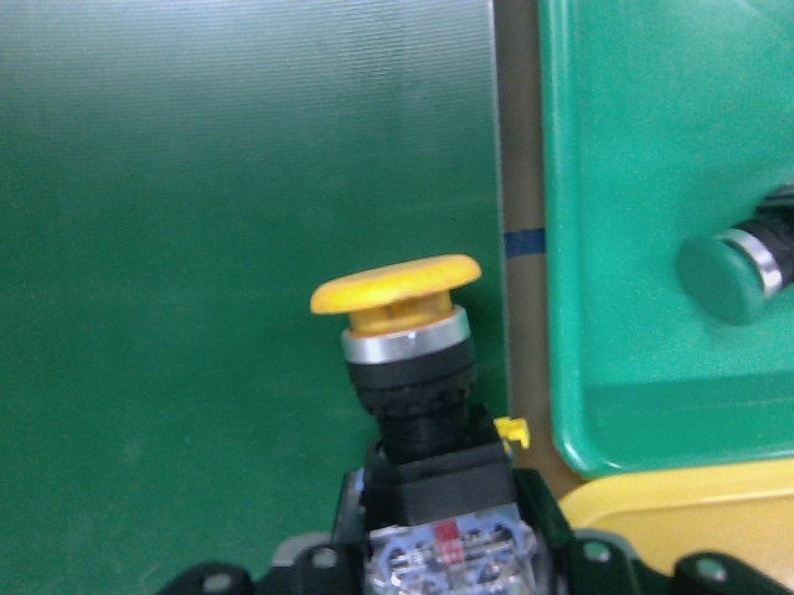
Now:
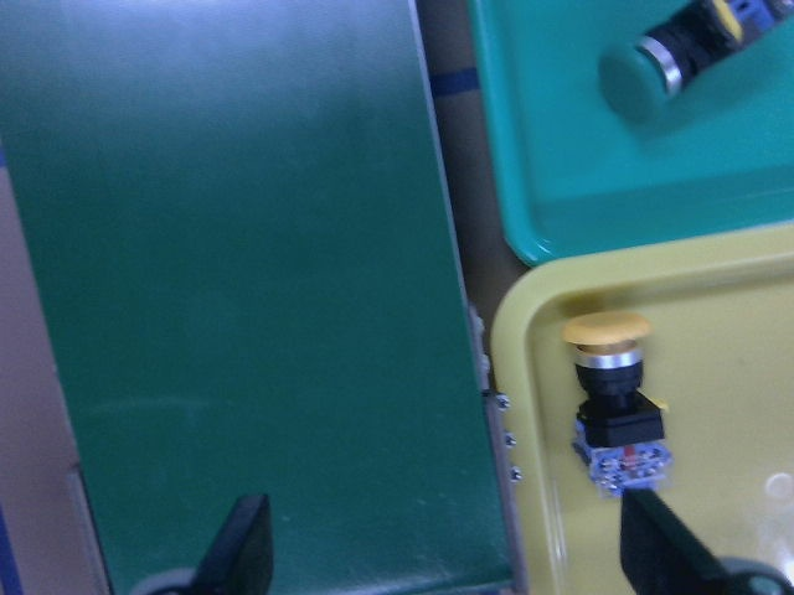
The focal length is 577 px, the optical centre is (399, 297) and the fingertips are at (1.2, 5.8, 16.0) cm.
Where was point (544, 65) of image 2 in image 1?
[615, 234]
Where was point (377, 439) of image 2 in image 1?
out of view
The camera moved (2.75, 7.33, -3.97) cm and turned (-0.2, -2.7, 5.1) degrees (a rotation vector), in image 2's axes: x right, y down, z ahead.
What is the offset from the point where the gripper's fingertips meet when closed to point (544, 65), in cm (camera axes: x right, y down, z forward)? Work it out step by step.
Match in image 1: (615, 234)
Lens distortion: small
With the camera's turn undone = (615, 234) rotated by (0.2, 2.7, -5.1) degrees = (640, 210)
Parallax in y = 210 - 65 = 145 px
Pixels from centre = 210 - 297 = -87 px
Depth = (focal length * move down - pixels from centre * move ahead) / parallax = (577 * 7.33 - (-87) * (-3.97)) / 145 = (4229.41 - 345.39) / 145 = 3884.02 / 145 = 26.8 cm
Right of the camera = (x - centre x) * depth / focal length = (544 - 399) * 26.8 / 577 = 6.7 cm
Down from the camera = (y - centre y) * depth / focal length = (65 - 297) * 26.8 / 577 = -10.8 cm
From the fingertips = (right, down, depth) - fingertips = (6.7, -10.8, 26.8) - (1.2, 5.8, 16.0) = (5.5, -16.6, 10.8) cm
Between the fingers? no
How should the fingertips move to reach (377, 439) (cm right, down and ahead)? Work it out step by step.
Match in image 1: out of view, so can't triangulate
Estimated depth ≈ 21.3 cm
Right of the camera = (x - centre x) * depth / focal length = (377 - 399) * 21.3 / 577 = -0.8 cm
Down from the camera = (y - centre y) * depth / focal length = (439 - 297) * 21.3 / 577 = 5.2 cm
From the fingertips = (right, down, depth) - fingertips = (-0.8, 5.2, 21.3) - (1.2, 5.8, 16.0) = (-2.0, -0.6, 5.3) cm
Between the fingers? no
